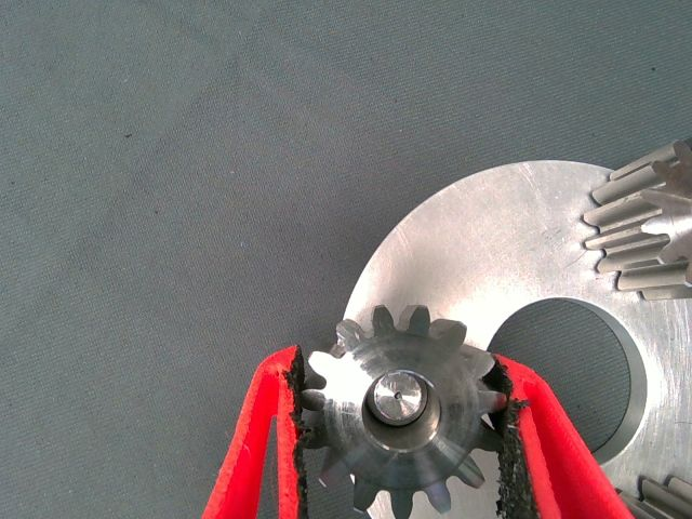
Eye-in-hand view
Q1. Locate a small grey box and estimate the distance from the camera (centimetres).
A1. Not in this picture.

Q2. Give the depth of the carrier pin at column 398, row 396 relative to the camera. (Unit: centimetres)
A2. 8.2 cm.

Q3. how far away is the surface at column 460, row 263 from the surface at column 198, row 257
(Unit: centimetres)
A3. 8.0 cm.

